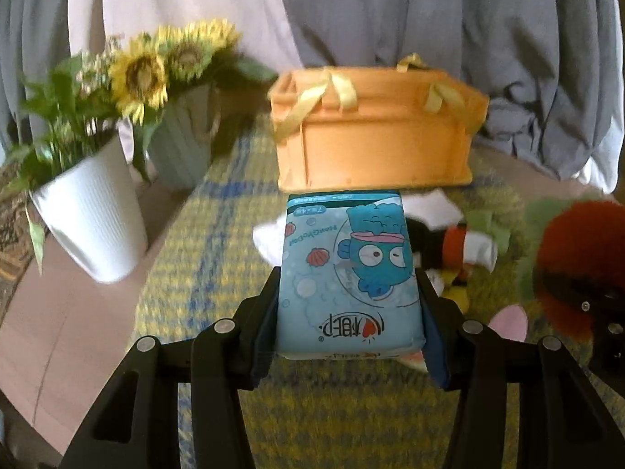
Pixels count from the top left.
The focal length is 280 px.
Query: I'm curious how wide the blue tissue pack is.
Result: Roughly 0.050 m.
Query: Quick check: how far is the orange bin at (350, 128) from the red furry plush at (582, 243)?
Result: Roughly 0.287 m.
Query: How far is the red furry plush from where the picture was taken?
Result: Roughly 0.101 m.
